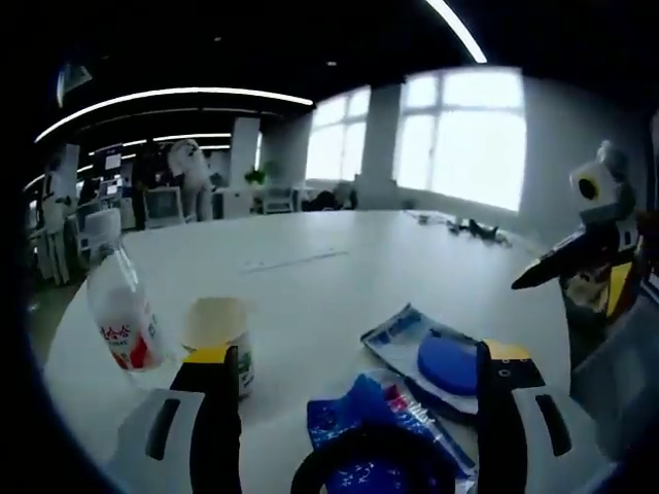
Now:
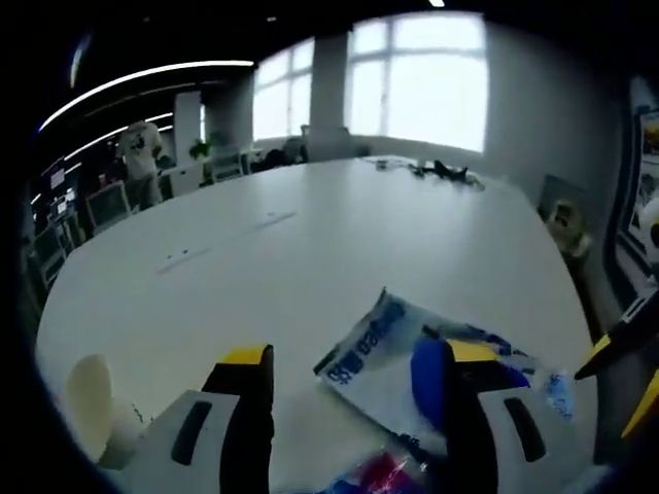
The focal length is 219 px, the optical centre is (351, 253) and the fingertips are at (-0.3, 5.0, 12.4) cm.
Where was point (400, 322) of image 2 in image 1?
[417, 323]
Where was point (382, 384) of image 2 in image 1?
[400, 353]
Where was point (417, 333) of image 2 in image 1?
[426, 332]
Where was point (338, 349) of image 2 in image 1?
[376, 329]
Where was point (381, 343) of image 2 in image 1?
[403, 332]
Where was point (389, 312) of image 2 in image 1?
[411, 317]
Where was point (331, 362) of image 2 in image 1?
[371, 335]
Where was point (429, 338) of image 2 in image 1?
[433, 335]
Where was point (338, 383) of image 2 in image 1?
[374, 347]
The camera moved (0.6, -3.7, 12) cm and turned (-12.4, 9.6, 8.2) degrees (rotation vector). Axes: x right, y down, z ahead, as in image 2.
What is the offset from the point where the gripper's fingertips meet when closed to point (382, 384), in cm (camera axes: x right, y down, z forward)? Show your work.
In image 1: (400, 353)
Lens distortion: large, but it mostly cancels out here
Without the rotation = (400, 353) rotated by (12.4, -9.6, -8.2) degrees = (370, 294)
Shift in y = 294 - 384 = -90 px
Pixels from centre = 294 - 253 = 41 px
Depth = (focal length × move down - pixels from centre × move ahead) / shift = (219 × (-3.7) - 41 × 12) / (-90) = (-810.3 - 492) / (-90) = -1302.3 / (-90) = 14.5 cm
Right of the camera ≈ 2.3 cm
Down from the camera ≈ 10.1 cm
From the fingertips = (right, down, depth) - fingertips = (2.3, 10.1, 14.5) - (-0.3, 5.0, 12.4) = (2.6, 5.1, 2.1) cm
If I closed now, would that point be between the fingertips? no
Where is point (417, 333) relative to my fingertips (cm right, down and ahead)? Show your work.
In image 1: (426, 332)
Lens distortion: small
Without the rotation = (426, 332) rotated by (12.4, -9.6, -8.2) degrees = (391, 272)
Shift in y = 272 - 333 = -61 px
Pixels from centre = 272 - 253 = 19 px
Depth = (focal length × move down - pixels from centre × move ahead) / shift = (219 × (-3.7) - 19 × 12) / (-61) = (-810.3 - 228) / (-61) = -1038.3 / (-61) = 17.0 cm
Right of the camera ≈ 5.5 cm
Down from the camera ≈ 6.8 cm
From the fingertips = (right, down, depth) - fingertips = (5.5, 6.8, 17.0) - (-0.3, 5.0, 12.4) = (5.8, 1.8, 4.6) cm
If I closed now, would that point be between the fingertips? no
